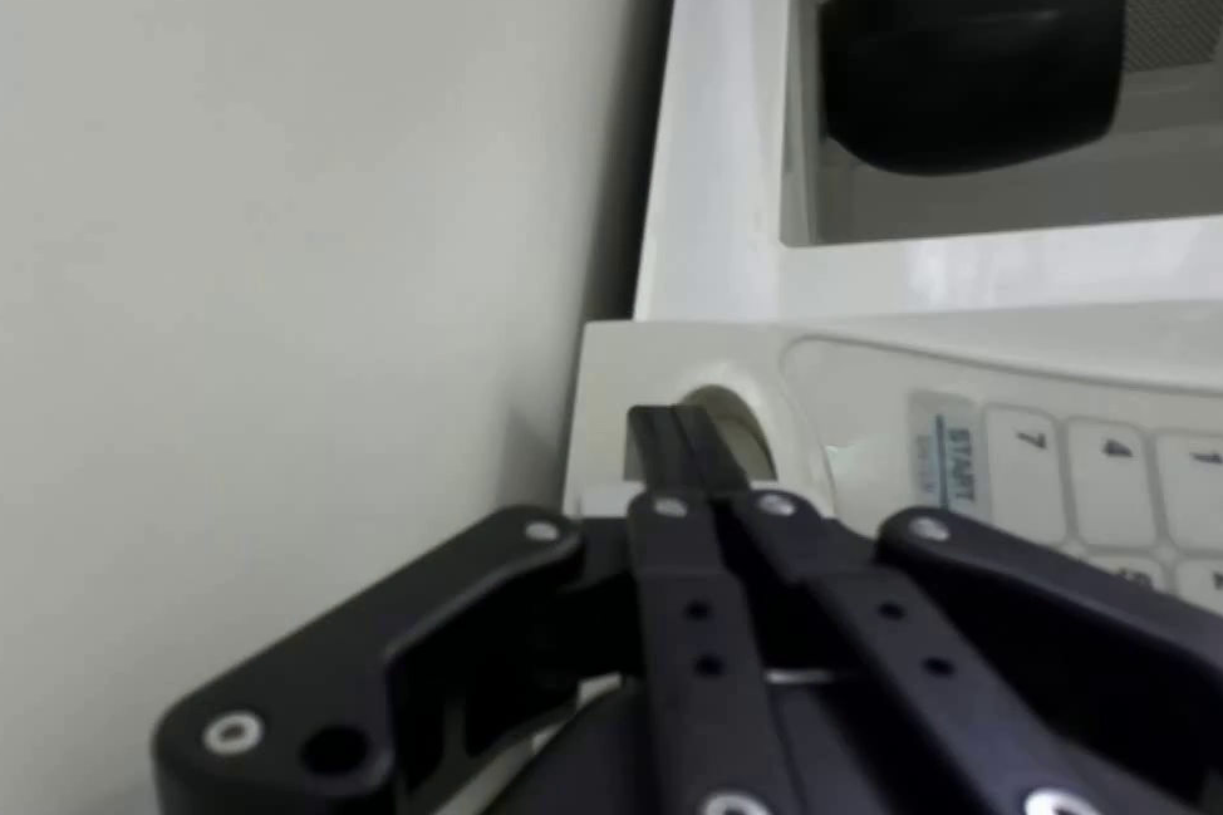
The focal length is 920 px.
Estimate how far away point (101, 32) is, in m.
0.099
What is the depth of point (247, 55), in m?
0.121
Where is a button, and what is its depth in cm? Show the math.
Pixel: (1197, 458)
Opposite edges: (1193, 435), (1213, 549)
Apparent size = sqrt((1213 - 1193)**2 + (549 - 435)**2) = 116 px
Real size ~ 1.9 cm
Depth = focal length * real size / apparent size = 920 * 1.9 / 116 = 15.1 cm
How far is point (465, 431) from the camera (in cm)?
18.3
